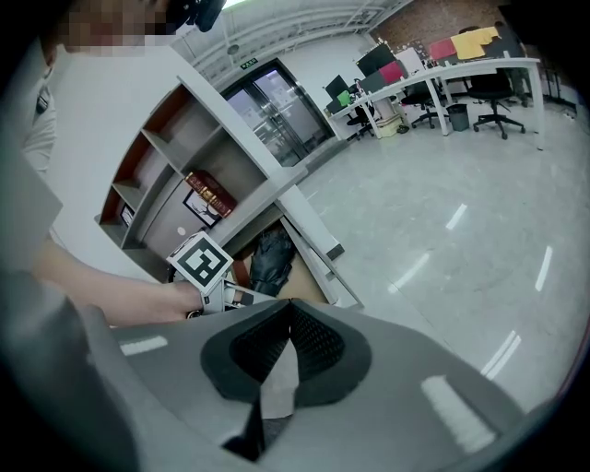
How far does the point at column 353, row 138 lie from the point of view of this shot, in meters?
2.86 m
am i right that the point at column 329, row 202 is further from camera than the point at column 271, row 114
no
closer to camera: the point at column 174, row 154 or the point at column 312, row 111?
the point at column 174, row 154
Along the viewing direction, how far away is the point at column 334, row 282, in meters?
0.88 m
